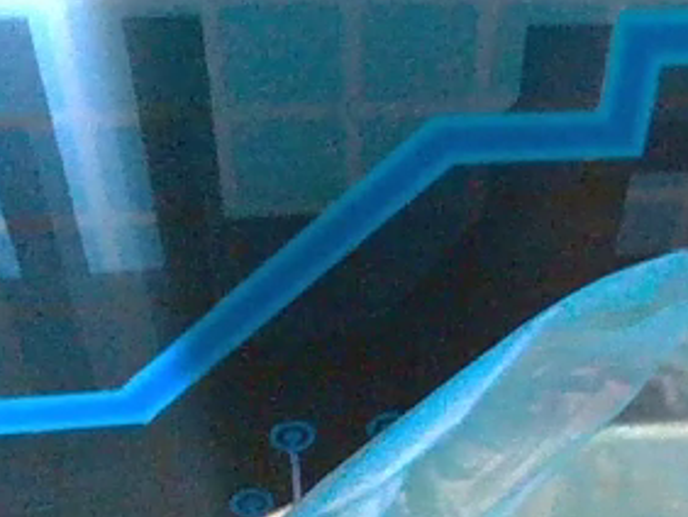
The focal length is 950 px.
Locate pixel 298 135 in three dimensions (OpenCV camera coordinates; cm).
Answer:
(-1.2, -3.6, 28.3)

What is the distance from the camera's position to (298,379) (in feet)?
1.14

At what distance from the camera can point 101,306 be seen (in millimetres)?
319

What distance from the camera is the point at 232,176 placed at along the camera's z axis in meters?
0.29

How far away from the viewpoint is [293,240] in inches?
12.11

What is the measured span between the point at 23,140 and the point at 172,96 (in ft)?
0.14

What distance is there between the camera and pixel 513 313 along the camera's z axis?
0.34 meters

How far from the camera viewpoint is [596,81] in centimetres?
27.7

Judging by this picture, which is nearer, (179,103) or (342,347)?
(179,103)

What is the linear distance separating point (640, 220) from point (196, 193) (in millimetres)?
144

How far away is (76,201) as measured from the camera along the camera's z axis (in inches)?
11.54

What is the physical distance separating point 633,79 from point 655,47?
0.01 m

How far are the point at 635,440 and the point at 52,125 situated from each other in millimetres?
198

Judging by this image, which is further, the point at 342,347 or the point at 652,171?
the point at 342,347

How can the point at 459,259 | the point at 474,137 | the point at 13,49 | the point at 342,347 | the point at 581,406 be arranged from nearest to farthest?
the point at 581,406 < the point at 13,49 < the point at 474,137 < the point at 459,259 < the point at 342,347

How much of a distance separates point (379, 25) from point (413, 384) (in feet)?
0.47

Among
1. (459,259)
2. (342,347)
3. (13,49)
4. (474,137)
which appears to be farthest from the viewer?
(342,347)

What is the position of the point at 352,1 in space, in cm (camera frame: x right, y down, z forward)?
(0.3, -6.9, 25.9)

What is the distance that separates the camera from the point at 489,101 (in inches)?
11.01

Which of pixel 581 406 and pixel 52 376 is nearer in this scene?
pixel 581 406

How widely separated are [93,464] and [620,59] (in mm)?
239

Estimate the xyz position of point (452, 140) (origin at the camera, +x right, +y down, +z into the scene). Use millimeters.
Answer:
(33, -36, 287)

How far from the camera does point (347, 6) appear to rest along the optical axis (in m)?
0.26
